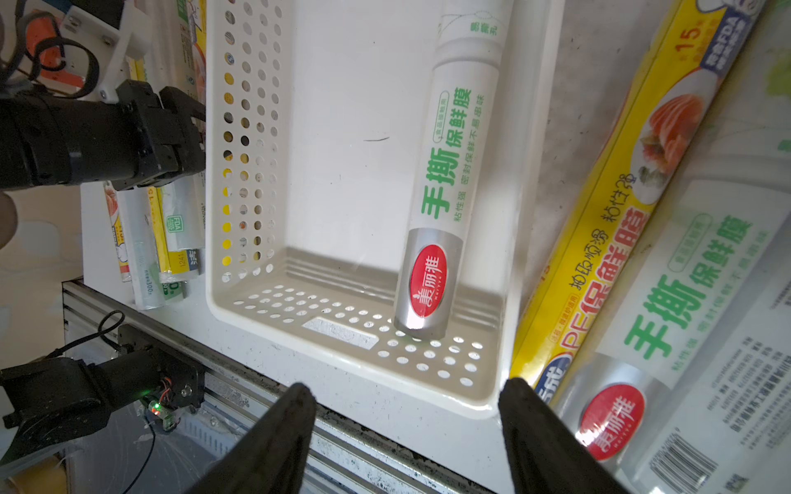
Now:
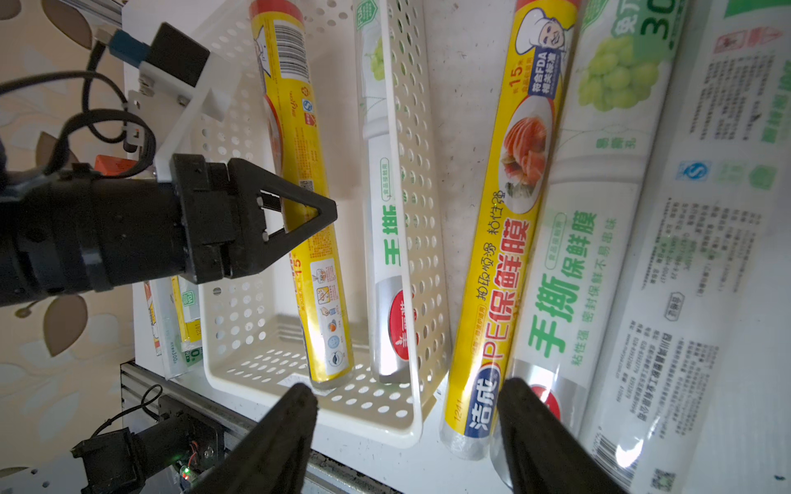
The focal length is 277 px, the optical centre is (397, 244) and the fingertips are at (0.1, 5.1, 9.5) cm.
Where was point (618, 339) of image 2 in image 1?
[722, 352]
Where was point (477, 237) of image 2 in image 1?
[583, 219]
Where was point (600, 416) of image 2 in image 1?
[679, 419]
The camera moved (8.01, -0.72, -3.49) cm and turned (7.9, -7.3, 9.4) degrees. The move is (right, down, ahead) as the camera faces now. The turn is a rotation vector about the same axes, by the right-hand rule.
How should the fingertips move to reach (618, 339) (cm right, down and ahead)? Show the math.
In image 1: (722, 352)
Lens distortion: small
Without the rotation = (722, 352) rotated by (-7.9, 7.3, -9.4) degrees = (868, 351)
Parallax in x = 868 - 618 = 250 px
Pixels from centre = 868 - 397 = 471 px
Depth = (focal length * move right - pixels from centre * move ahead) / parallax = (277 * 8.01 - 471 * (-3.49)) / 250 = (2218.77 - (-1643.79)) / 250 = 3862.56 / 250 = 15.5 cm
Right of the camera ≈ 12.4 cm
Down from the camera ≈ 5.0 cm
Offset = (right, down, depth) - fingertips = (12.4, 5.0, 15.5) - (0.1, 5.1, 9.5) = (12.3, -0.1, 6.0) cm
Would the fingertips close on that exact spot? no
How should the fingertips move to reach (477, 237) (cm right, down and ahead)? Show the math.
In image 1: (583, 219)
Lens distortion: small
Without the rotation = (583, 219) rotated by (-7.9, 7.3, -9.4) degrees = (632, 221)
Parallax in x = 632 - 477 = 155 px
Pixels from centre = 632 - 397 = 235 px
Depth = (focal length * move right - pixels from centre * move ahead) / parallax = (277 * 8.01 - 235 * (-3.49)) / 155 = (2218.77 - (-820.15)) / 155 = 3038.92 / 155 = 19.6 cm
Right of the camera = (x - centre x) * depth / focal length = (477 - 397) * 19.6 / 277 = 5.7 cm
Down from the camera = (y - centre y) * depth / focal length = (237 - 244) * 19.6 / 277 = -0.5 cm
Offset = (right, down, depth) - fingertips = (5.7, -0.5, 19.6) - (0.1, 5.1, 9.5) = (5.6, -5.6, 10.1) cm
Would the fingertips close on that exact spot? no
